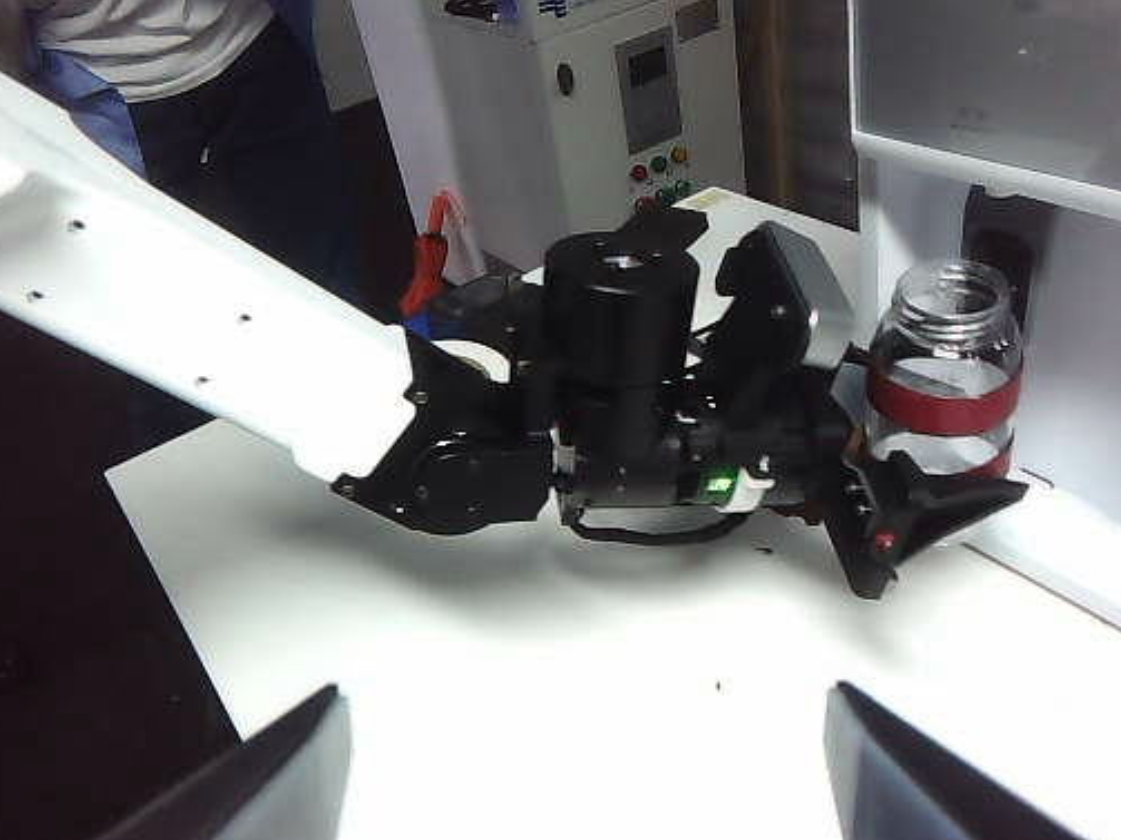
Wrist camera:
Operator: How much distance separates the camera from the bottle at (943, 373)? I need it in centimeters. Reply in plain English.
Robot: Looking through the camera, the bottle at (943, 373) is about 42.7 centimeters away.
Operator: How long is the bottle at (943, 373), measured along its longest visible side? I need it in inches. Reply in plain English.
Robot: The object referred to as the bottle at (943, 373) is roughly 3.7 inches long.
